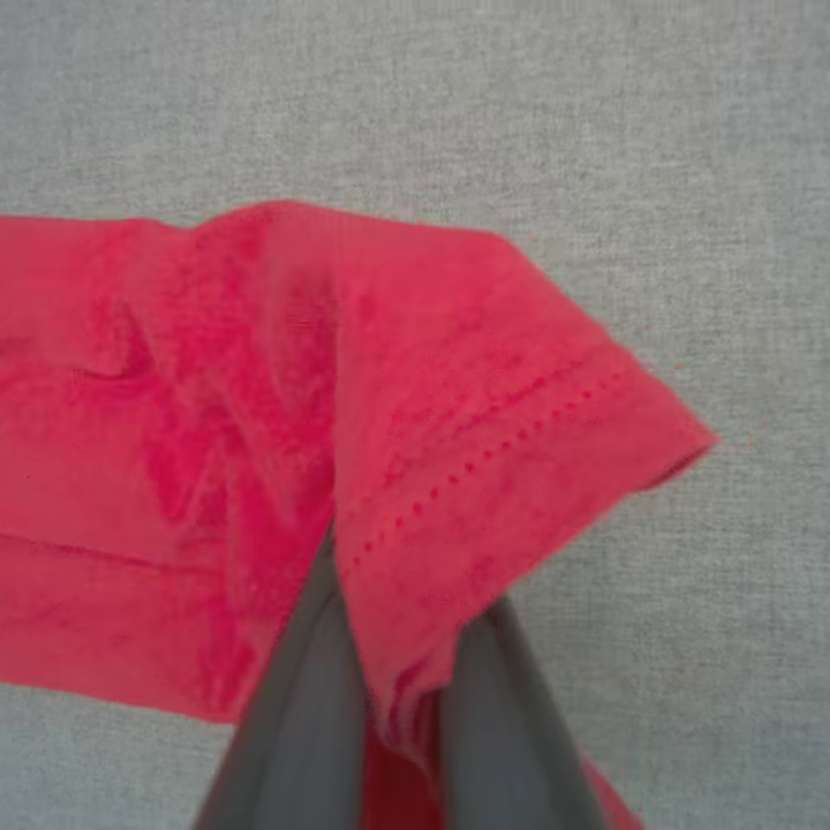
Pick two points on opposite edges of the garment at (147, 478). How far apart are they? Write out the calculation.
Actual span: about 14.2 cm
Opposite edges: (105, 699), (197, 226)
Span in the image = sqrt((197 - 105)^2 + (699 - 226)^2) = 482 px
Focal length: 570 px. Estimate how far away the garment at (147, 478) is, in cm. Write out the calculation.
Distance from the camera = focal length * actual span / span in the image = 570 * 14.2 / 482 = 16.8 cm
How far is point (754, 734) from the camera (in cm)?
13.2
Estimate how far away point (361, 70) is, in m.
0.154
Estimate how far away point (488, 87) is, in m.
0.147
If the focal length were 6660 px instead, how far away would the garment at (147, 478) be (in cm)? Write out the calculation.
Distance from the camera = focal length * actual span / span in the image = 6660 * 14.2 / 482 = 196.2 cm
